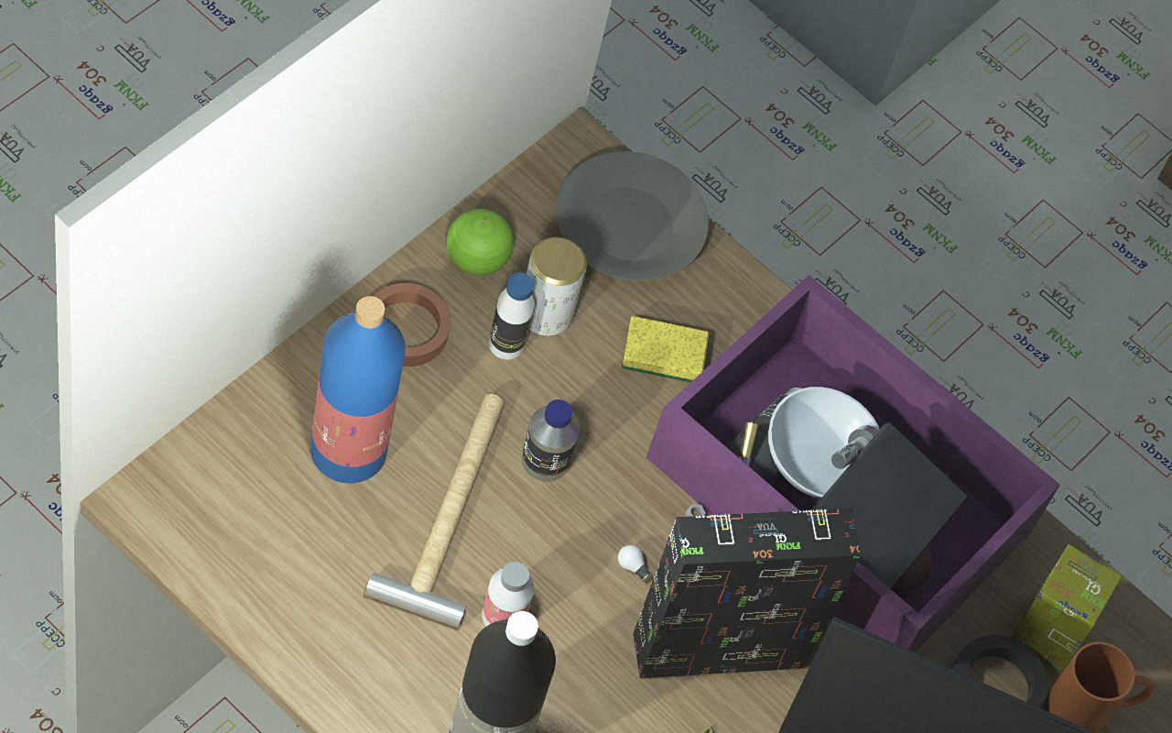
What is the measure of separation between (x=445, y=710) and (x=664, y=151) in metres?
1.61

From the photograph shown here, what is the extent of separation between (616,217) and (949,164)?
1.27 metres

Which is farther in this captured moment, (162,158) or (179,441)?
(179,441)

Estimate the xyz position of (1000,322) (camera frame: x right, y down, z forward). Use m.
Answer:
(0.647, -0.069, 4.512)

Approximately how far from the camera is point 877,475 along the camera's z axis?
3.25 m

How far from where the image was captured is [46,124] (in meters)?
4.44

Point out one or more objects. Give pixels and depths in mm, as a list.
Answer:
- box [893, 502]: 3248 mm

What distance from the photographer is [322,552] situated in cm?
323.6

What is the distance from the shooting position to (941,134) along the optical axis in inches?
184.24

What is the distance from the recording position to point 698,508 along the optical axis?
10.908ft

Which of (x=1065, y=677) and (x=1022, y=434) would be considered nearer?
(x=1065, y=677)

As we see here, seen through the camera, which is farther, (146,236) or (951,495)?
(951,495)

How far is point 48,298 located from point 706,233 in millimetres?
1228

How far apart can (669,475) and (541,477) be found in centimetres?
15.0

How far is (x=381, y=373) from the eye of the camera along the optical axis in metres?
3.09

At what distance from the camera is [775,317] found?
10.952ft

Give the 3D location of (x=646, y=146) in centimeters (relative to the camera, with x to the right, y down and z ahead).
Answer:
(9.7, -34.9, 458.3)

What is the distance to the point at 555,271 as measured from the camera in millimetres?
3324
